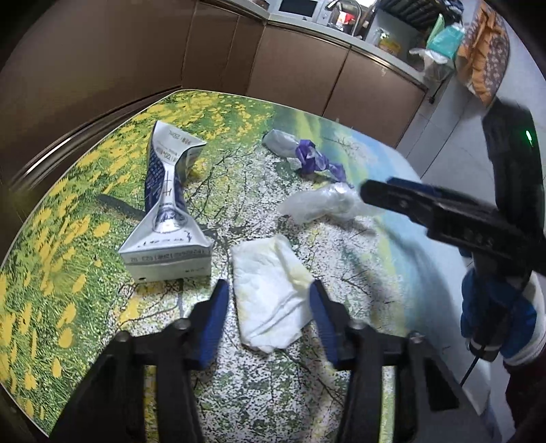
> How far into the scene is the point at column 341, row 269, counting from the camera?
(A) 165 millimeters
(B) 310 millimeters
(A) 165 millimeters
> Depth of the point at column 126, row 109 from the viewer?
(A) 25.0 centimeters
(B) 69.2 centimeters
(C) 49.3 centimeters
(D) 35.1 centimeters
(D) 35.1 centimeters
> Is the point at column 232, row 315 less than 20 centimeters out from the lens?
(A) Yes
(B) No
(A) Yes
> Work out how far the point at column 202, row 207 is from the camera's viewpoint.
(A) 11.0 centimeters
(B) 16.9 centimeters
(B) 16.9 centimeters
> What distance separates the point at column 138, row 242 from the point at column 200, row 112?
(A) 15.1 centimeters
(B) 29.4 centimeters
(B) 29.4 centimeters
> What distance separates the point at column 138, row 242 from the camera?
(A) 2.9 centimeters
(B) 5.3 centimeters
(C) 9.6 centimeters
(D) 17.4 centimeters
(C) 9.6 centimeters
